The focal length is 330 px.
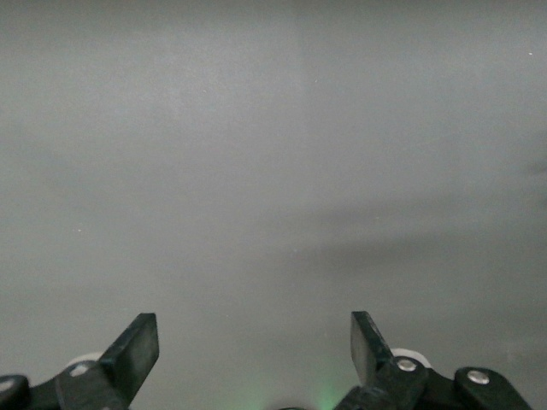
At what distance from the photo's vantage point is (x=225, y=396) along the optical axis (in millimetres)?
669

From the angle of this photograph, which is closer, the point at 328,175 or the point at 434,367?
the point at 328,175

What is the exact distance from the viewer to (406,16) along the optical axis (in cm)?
51.5

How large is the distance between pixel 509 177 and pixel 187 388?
726 mm

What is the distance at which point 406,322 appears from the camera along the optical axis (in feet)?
2.076

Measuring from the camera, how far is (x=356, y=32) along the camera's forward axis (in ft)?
1.706

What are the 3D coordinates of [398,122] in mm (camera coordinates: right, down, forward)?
(204, -144, 550)

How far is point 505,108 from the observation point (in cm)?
54.5

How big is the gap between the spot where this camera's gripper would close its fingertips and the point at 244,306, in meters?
0.479

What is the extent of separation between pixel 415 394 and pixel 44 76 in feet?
2.175

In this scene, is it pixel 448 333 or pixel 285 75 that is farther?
pixel 448 333

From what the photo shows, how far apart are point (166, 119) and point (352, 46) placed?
0.324 m

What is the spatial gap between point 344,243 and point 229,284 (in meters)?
0.226

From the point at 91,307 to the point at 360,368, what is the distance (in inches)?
25.03

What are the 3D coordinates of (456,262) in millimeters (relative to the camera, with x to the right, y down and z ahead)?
(333, 99, 606)

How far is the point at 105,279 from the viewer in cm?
61.3

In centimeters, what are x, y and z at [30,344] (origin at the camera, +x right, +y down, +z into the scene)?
(-48.1, 26.6, 64.2)

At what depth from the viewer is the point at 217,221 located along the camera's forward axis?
0.588 m

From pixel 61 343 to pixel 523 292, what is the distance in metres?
0.892

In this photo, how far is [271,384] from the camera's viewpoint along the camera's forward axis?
0.663m

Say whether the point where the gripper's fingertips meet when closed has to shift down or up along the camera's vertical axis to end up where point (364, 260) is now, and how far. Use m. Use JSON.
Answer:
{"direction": "down", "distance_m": 0.032}

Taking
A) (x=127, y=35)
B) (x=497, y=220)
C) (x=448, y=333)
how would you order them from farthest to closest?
1. (x=448, y=333)
2. (x=497, y=220)
3. (x=127, y=35)

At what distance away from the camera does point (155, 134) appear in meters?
0.555

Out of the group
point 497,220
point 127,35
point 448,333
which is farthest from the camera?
point 448,333

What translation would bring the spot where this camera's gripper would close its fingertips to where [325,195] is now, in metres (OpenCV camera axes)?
(0.096, -0.086, 0.414)

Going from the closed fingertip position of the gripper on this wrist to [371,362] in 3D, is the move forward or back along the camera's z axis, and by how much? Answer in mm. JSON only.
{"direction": "back", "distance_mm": 47}

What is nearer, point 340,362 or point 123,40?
point 123,40
